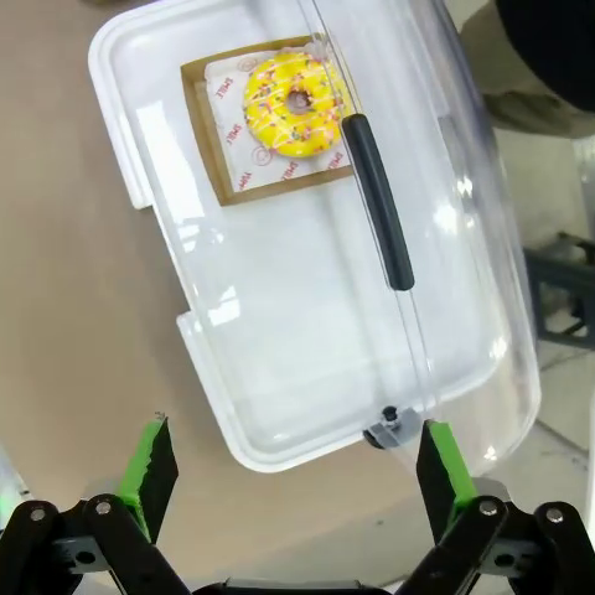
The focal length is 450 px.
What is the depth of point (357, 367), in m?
0.435
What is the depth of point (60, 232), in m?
0.378
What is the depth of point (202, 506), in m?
0.449
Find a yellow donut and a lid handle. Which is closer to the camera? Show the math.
Yellow donut: at (291, 79), depth ≈ 34.9 cm
Lid handle: at (366, 155), depth ≈ 20.8 cm
Comparison: 20.8 < 34.9
Closer: lid handle
